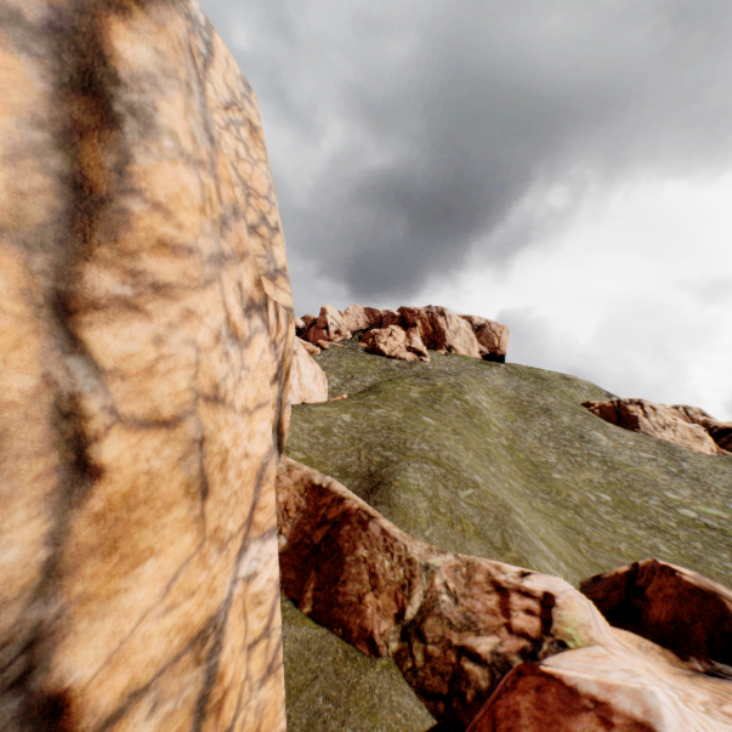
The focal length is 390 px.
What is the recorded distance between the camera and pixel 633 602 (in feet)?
42.6

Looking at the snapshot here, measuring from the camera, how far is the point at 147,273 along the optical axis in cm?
359

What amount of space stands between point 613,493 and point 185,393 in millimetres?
35130

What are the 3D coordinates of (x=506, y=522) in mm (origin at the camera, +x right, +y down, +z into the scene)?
(6127, 6787, 16836)

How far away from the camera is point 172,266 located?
149 inches

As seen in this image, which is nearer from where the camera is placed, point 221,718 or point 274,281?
point 221,718

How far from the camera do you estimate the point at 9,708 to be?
2914 millimetres

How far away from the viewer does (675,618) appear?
1189 cm

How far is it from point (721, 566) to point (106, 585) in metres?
29.9

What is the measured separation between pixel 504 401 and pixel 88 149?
185 feet

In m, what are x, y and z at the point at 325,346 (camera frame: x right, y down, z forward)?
(-7.51, -3.70, 73.88)

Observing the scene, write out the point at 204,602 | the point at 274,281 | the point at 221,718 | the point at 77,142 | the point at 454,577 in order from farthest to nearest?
the point at 454,577
the point at 274,281
the point at 221,718
the point at 204,602
the point at 77,142

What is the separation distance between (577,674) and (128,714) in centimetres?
648

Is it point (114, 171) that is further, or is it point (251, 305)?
point (251, 305)

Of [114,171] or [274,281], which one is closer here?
[114,171]

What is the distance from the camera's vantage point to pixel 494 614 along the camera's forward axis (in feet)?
33.3

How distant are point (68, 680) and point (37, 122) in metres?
4.36

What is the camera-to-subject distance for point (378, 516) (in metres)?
13.3

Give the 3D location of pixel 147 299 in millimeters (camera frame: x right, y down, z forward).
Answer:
(-2013, -618, 3622)

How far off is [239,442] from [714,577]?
26.8 metres

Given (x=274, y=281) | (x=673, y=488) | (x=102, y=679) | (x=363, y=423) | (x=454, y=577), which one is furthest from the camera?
(x=673, y=488)

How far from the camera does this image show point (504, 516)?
17224 mm

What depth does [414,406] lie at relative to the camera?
106 ft
